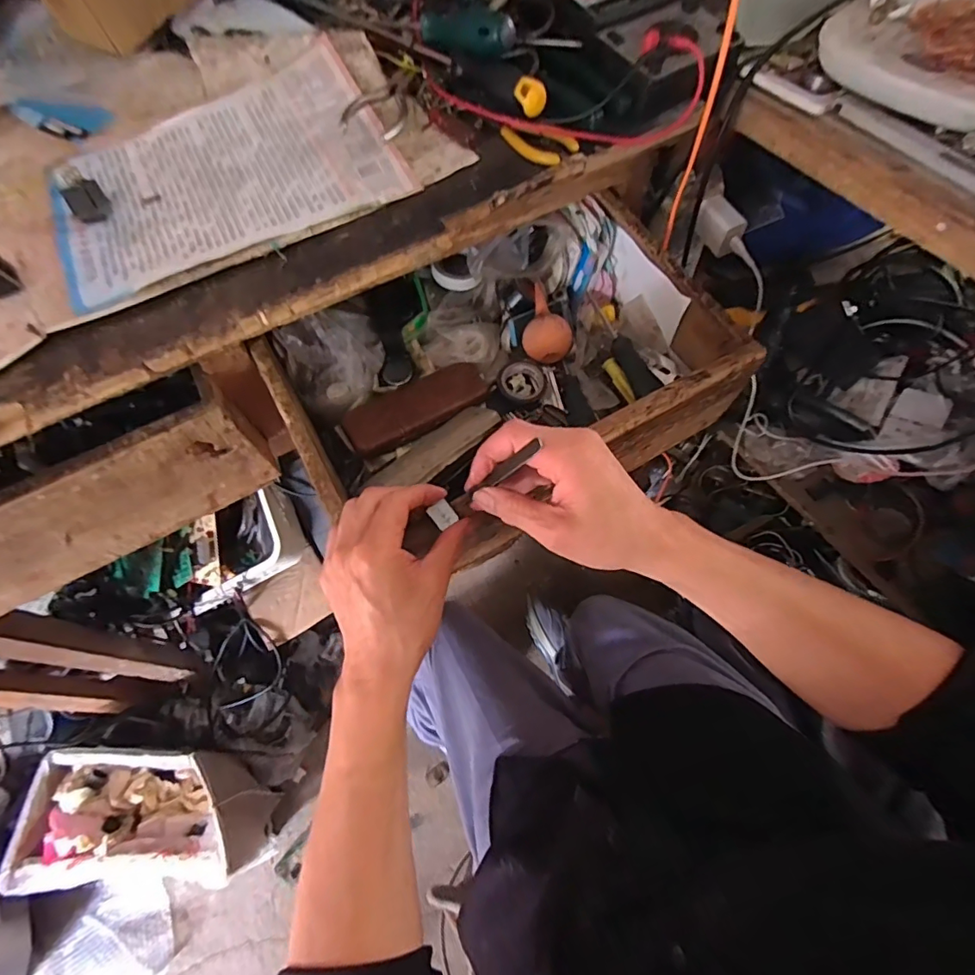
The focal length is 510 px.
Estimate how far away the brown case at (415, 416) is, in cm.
51.4
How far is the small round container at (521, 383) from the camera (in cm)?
54.1
